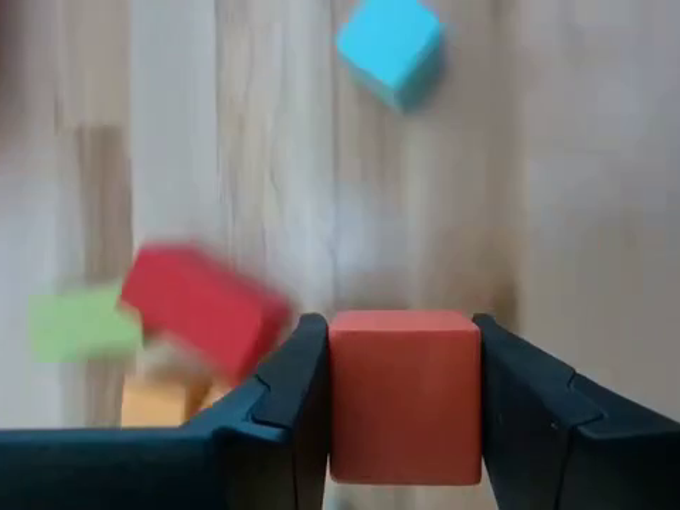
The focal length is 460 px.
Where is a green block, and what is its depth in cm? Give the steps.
Pixel: (81, 325)
Endpoints: (78, 291), (89, 358)
Apparent span = √((89 - 78)² + (358 - 291)²) = 68 px
Physical span ≈ 3.1 cm
Distance from the camera = focal length × physical span / apparent span = 460 × 3.1 / 68 = 21.0 cm
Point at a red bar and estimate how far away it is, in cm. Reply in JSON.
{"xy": [201, 301], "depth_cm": 18.1}
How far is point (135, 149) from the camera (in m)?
0.214
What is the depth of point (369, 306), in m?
0.196
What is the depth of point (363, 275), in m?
0.196
